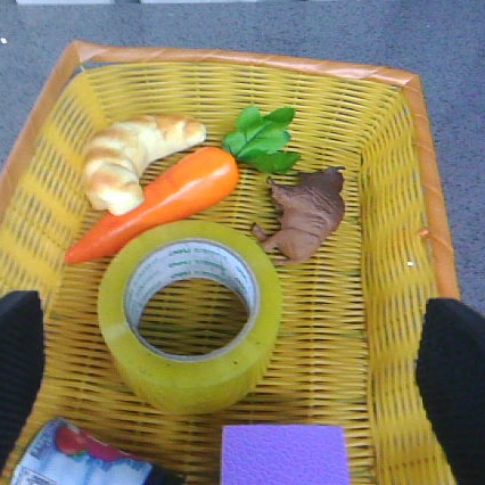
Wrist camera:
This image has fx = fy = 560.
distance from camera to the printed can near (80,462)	280 millimeters
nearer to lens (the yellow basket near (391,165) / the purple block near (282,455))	the purple block
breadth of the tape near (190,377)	108 millimeters
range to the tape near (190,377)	309 millimeters
